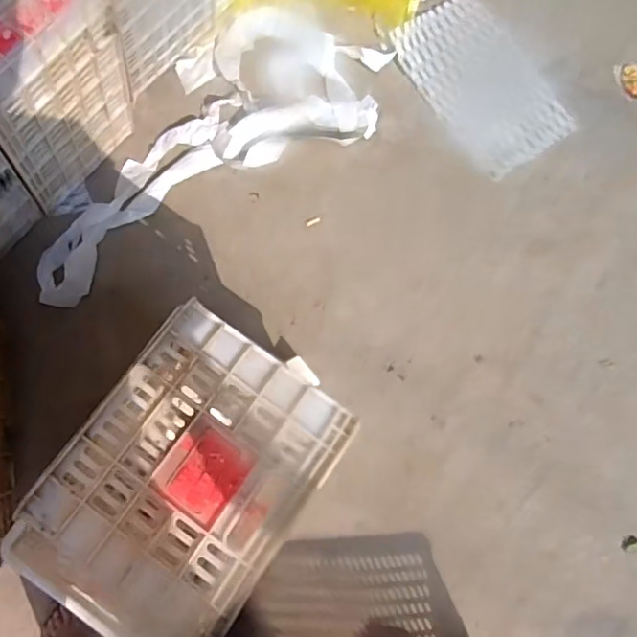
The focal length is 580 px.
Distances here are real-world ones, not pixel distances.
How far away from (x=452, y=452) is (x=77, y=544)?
2.978 feet

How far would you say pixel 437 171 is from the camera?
1.422 metres

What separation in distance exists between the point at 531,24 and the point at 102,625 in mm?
1626

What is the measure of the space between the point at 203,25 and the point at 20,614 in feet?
4.402

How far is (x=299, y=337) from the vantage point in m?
1.330

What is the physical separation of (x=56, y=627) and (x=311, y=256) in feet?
3.123

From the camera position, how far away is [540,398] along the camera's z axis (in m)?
1.461

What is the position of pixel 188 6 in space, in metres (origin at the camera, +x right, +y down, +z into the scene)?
(-0.279, -0.658, 1.209)

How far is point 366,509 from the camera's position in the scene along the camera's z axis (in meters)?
1.273

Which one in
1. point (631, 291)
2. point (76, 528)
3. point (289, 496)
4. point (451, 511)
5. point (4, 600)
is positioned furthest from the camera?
point (631, 291)

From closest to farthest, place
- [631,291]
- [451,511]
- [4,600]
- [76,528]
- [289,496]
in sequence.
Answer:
[76,528] < [289,496] < [4,600] < [451,511] < [631,291]

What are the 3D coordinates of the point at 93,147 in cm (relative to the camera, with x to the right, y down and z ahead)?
(-48.2, -36.4, 118.4)

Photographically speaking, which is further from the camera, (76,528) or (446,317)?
(446,317)

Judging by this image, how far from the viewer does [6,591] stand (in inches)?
43.50

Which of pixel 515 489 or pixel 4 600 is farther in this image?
pixel 515 489

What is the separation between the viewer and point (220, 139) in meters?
1.337

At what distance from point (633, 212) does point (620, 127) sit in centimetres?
22.8

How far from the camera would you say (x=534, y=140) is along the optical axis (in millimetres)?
1447

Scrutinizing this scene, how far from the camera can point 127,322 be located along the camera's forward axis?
1238 mm

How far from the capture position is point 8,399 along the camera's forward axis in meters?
1.127

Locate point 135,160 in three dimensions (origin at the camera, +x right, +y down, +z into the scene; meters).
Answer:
(-0.427, -0.366, 1.303)

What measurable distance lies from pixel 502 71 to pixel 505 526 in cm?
107.5

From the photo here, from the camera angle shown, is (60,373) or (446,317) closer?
(60,373)
